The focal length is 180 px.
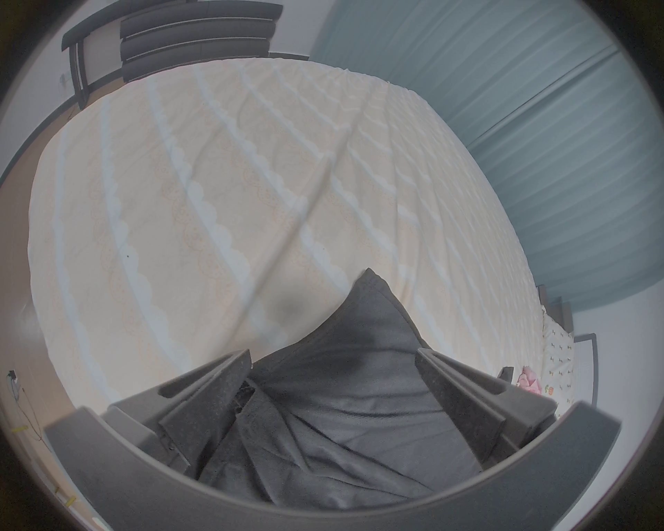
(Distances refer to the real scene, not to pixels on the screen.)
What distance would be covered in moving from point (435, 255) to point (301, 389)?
252 millimetres

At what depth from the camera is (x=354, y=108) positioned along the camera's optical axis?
0.960ft

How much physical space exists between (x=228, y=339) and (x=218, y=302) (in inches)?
1.16

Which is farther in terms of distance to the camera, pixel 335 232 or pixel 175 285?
pixel 335 232

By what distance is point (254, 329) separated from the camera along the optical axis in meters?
0.128

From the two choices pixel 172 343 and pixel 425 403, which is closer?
pixel 172 343

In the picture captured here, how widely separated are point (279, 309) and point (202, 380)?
88 millimetres

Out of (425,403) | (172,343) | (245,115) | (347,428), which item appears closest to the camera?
(172,343)

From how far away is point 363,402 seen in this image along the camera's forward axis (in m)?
0.134

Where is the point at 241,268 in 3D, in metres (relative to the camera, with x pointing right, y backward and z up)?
(-0.072, -0.137, -0.002)

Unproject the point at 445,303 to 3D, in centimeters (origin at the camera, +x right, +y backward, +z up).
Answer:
(16.9, -23.5, -5.5)

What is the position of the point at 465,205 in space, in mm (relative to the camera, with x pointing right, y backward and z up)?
(350, -386, 156)

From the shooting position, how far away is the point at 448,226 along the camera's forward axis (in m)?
0.300

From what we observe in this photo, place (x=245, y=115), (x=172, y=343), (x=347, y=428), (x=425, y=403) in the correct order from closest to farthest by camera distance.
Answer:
(x=172, y=343) < (x=347, y=428) < (x=425, y=403) < (x=245, y=115)

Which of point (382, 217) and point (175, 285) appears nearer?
point (175, 285)

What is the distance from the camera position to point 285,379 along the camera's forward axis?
11.6cm

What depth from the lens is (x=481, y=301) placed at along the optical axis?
0.964ft

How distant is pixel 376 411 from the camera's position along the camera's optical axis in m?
0.137

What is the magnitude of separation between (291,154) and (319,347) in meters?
0.212

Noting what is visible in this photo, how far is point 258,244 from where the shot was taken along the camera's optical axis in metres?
0.149

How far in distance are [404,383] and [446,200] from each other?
36.2 centimetres

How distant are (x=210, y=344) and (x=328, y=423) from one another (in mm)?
112

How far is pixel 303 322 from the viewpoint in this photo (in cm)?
14.6
